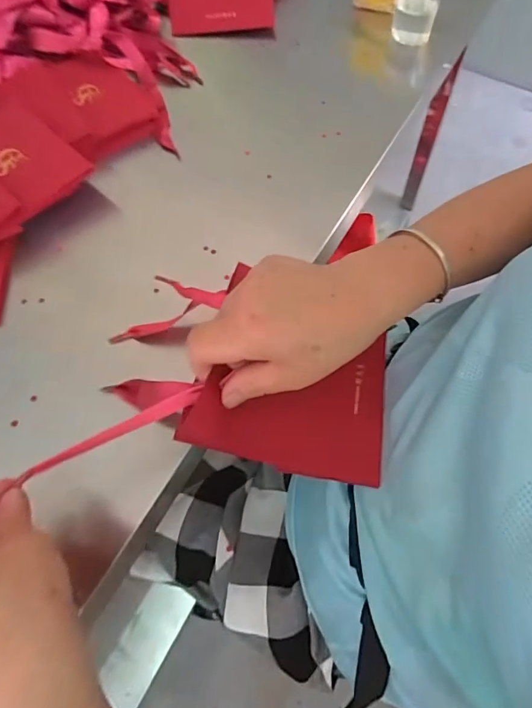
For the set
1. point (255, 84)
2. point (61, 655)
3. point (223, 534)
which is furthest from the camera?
point (255, 84)

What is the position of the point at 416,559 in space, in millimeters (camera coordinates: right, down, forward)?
(93, 118, 275)

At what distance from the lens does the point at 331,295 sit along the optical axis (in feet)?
0.850

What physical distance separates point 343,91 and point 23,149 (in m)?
0.412

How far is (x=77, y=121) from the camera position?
45.9 centimetres

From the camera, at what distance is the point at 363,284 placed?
263mm

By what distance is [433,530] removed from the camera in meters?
0.257

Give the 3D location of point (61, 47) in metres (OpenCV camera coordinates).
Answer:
(-0.243, -0.372, 0.507)

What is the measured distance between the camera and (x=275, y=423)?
319mm

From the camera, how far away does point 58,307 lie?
1.374 ft

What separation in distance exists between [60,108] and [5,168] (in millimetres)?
92

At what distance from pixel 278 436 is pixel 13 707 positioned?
167 millimetres

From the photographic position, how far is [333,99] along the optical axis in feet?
1.895

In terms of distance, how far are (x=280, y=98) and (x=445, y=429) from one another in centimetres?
53.1

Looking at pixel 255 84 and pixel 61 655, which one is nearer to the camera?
pixel 61 655

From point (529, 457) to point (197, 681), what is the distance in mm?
1054

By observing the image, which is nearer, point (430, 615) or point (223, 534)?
point (430, 615)

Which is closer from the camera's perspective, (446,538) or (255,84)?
(446,538)

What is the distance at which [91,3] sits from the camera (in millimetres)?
522

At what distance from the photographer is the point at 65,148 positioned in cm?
43.6

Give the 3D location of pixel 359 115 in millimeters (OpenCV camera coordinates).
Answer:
(142, -360, 589)

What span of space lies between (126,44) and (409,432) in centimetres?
52.3

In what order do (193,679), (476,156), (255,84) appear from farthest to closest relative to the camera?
(476,156), (193,679), (255,84)
